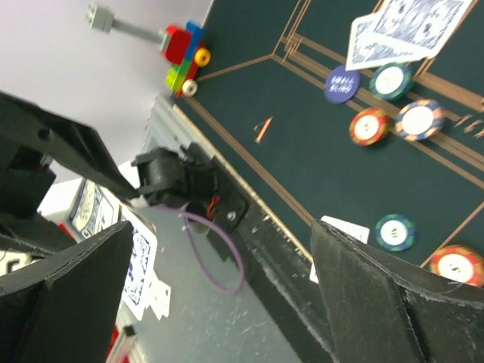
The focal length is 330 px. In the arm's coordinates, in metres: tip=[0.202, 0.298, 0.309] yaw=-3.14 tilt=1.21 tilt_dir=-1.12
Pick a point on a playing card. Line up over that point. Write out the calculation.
Playing card: at (415, 24)
Spot straight below the gripper: (434, 245)
Gap right in the picture ≈ 0.014 m (measured in the arm's xy plane; from this camera angle, the point appears left of the landing spot)
Gap up in the picture ≈ 0.237 m
Picture right, in the arm's axes = (cos(yaw), sin(yaw)) = (cos(-3.14), sin(-3.14)) = (-1.000, -0.002)
Picture up, in the arm's axes = (-sin(yaw), cos(yaw)) = (0.002, -1.000)
Move = gap right · picture right + gap up · picture up = 0.014 · (-1.000, -0.002) + 0.237 · (0.002, -1.000) = (-0.014, -0.237) m
Target = tip + move = (0.202, 0.298) + (-0.014, -0.237) = (0.188, 0.061) m
Distance to move = √((-0.014)² + (-0.237)²) = 0.237 m
Lined up before moving (within 0.02 m)? 0.237 ≥ 0.02, so no
